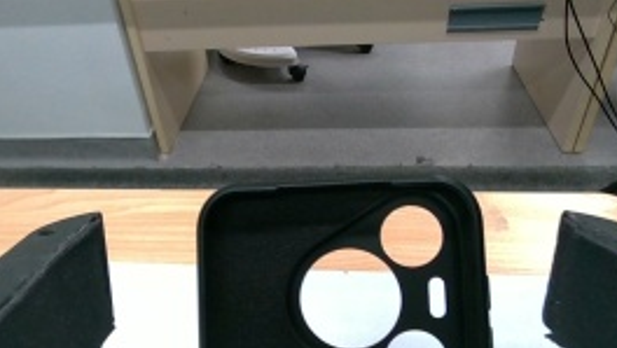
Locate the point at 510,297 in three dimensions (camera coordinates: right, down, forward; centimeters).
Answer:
(10.4, 6.4, 26.2)

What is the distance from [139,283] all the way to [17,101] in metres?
1.40

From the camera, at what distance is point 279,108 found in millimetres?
1725

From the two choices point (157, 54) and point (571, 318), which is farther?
point (157, 54)

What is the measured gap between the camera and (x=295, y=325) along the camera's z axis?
141mm

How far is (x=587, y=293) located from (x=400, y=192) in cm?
6.2

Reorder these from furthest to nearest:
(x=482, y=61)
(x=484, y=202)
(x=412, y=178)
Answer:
(x=482, y=61), (x=484, y=202), (x=412, y=178)

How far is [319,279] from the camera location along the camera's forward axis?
0.28 meters

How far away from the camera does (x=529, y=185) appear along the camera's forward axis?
133.9 cm

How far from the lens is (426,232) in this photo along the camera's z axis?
31.8cm

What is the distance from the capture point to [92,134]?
1496 millimetres

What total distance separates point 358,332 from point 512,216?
0.14 m

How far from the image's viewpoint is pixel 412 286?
142 millimetres

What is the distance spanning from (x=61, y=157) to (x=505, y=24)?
4.250 ft

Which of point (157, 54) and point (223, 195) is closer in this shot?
point (223, 195)

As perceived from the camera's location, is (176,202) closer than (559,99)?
Yes

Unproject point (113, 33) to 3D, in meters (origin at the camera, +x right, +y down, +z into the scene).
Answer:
(-0.502, -0.360, 1.301)

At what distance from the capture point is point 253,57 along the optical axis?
6.022ft

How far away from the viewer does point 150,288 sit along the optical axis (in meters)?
0.28

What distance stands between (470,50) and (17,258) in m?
2.13

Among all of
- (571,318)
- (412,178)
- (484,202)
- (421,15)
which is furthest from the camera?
(421,15)

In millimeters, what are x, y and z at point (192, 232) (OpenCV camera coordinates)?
(-78, 39, 336)

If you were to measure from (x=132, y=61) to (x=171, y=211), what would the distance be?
1117 mm
